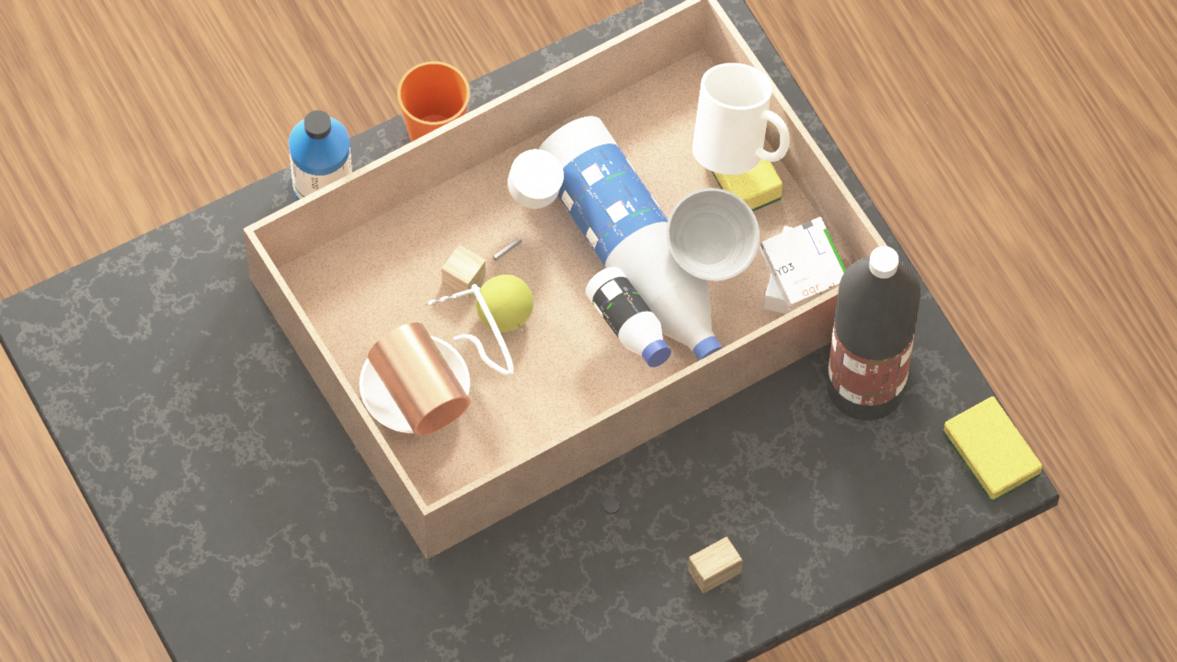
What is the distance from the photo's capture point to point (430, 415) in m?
5.230

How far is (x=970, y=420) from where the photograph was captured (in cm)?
526.0

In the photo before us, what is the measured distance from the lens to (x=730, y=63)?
529.3 cm

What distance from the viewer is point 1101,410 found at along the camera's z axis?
617.3 centimetres

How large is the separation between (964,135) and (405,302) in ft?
4.099

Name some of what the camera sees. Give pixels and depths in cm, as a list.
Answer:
- cube [462,269]: 532.1 cm
- bowl [713,233]: 529.4 cm

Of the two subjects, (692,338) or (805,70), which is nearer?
(692,338)

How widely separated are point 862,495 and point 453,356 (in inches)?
18.80

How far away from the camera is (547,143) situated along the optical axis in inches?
210.48

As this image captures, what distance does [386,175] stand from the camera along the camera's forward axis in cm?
531.5

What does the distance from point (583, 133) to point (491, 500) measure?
450mm

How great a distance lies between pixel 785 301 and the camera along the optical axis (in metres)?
5.300

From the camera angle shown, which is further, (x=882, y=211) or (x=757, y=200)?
(x=882, y=211)

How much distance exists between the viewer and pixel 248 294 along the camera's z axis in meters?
5.348

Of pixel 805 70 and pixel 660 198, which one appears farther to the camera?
pixel 805 70

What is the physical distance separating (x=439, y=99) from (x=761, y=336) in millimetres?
498

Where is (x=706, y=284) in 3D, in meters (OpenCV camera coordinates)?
(0.131, -0.052, 5.288)

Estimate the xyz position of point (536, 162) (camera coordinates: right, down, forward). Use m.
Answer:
(-0.058, -0.188, 5.309)
